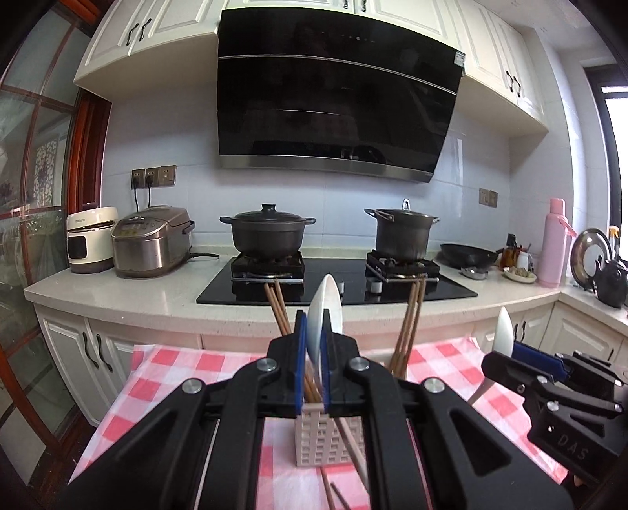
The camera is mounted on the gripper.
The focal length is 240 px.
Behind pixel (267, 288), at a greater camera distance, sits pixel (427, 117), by 0.480 metres.
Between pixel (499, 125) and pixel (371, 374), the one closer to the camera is pixel (371, 374).
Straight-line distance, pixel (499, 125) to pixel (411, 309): 1.482 metres.
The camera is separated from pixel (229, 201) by 0.973 metres.
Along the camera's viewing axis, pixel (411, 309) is 0.290 metres out.
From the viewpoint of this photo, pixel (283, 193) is 0.995 metres away.
